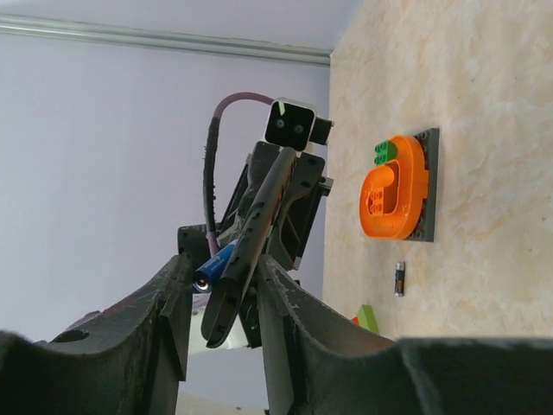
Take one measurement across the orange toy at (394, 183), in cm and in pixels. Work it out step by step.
Actual size ≈ 12.4 cm
Edges: (387, 237), (402, 136)
Size in pixels = √((402 − 387)² + (237 − 136)²) = 102 px
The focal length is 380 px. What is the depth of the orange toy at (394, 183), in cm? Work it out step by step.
Distance from the camera = focal length × actual size / size in pixels = 380 × 12.4 / 102 = 46.2 cm
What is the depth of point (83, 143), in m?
0.85
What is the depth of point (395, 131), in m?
0.52
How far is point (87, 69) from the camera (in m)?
0.88
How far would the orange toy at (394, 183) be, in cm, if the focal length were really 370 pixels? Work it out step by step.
Distance from the camera = focal length × actual size / size in pixels = 370 × 12.4 / 102 = 45.0 cm
